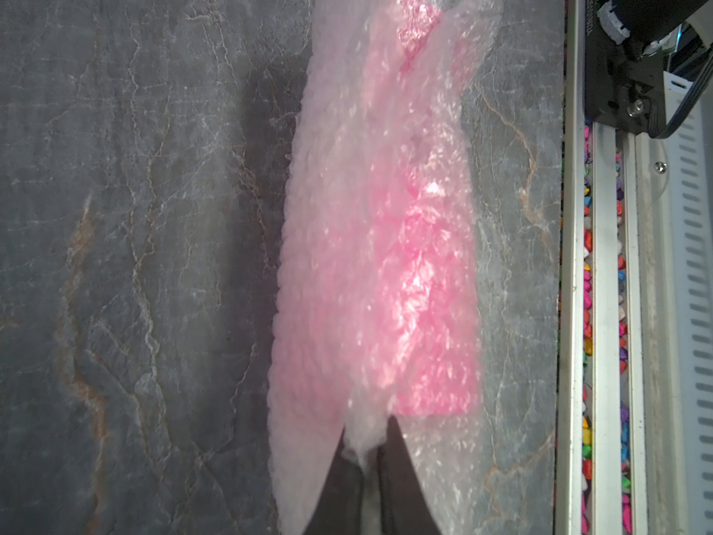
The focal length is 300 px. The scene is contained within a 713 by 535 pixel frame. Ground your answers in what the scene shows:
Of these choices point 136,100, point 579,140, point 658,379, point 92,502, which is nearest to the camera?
point 92,502

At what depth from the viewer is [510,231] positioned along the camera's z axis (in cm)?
20.7

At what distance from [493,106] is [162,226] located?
0.788ft

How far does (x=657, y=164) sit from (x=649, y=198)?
32mm

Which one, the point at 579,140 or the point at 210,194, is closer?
the point at 210,194

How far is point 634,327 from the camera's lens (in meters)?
0.213

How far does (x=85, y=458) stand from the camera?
15.1 centimetres

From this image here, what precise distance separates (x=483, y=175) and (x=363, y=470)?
0.644 ft

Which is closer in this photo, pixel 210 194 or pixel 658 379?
pixel 210 194

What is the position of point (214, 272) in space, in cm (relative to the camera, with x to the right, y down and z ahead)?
(-8.1, 0.3, 17.4)

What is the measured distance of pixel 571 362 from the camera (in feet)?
0.662

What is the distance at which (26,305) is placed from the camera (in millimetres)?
158

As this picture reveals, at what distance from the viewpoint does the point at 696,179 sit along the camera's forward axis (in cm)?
24.4

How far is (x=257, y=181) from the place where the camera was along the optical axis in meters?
0.187

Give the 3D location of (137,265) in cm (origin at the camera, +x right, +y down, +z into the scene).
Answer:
(-12.1, -0.1, 16.9)

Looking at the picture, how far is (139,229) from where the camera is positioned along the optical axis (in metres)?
0.172

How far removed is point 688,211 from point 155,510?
1.349 ft
